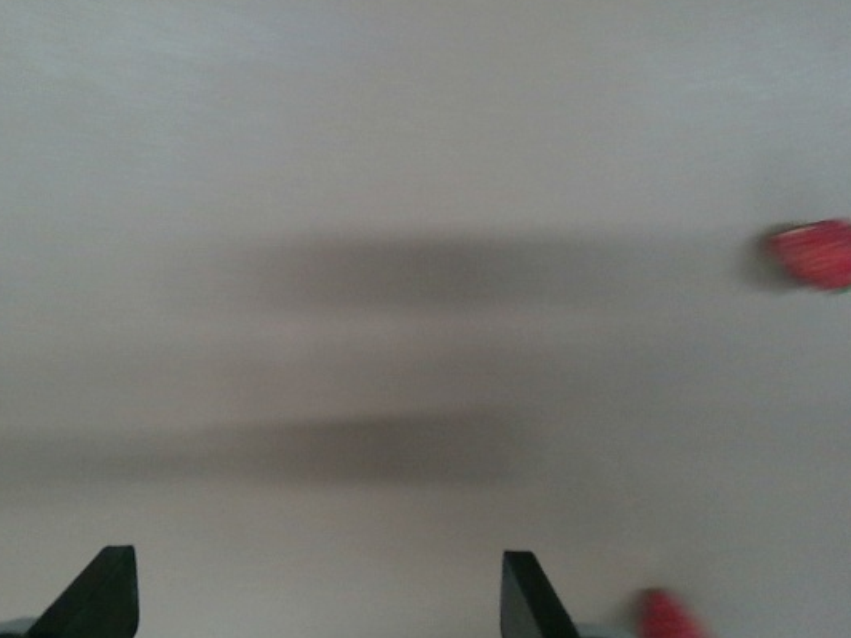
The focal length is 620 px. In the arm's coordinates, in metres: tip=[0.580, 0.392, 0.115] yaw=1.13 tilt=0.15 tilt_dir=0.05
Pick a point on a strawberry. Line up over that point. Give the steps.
Strawberry: pixel (821, 255)
Going straight down, the gripper lands at: (320, 406)
Gap right in the picture: about 0.210 m
Gap up in the picture: about 0.067 m
Picture right, in the arm's axes = (cos(yaw), sin(yaw)) = (cos(1.13), sin(1.13)) = (0.427, 0.904)
Picture up, in the arm's axes = (-sin(yaw), cos(yaw)) = (-0.904, 0.427)
Move = gap right * picture right + gap up * picture up = 0.210 * (0.427, 0.904) + 0.067 * (-0.904, 0.427) = (0.029, 0.218) m
New position = tip + move = (0.580, 0.392) + (0.029, 0.218) = (0.609, 0.610) m
Distance to move = sqrt(0.029^2 + 0.218^2) = 0.220 m
Lined up before the move (within 0.02 m)? 0.220 >= 0.02, so no
